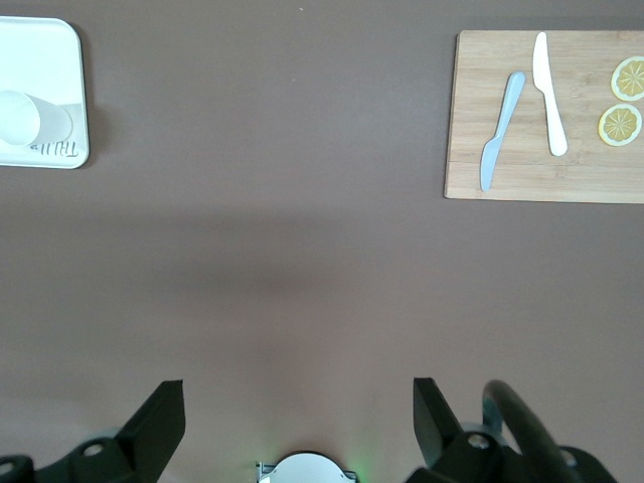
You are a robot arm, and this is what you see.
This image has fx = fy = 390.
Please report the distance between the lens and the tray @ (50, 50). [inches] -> 23.2
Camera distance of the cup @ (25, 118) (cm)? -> 57.8
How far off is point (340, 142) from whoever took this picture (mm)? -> 600
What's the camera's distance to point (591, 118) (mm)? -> 562
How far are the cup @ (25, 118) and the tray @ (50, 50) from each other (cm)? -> 11.2
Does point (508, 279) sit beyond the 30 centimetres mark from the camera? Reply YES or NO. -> YES
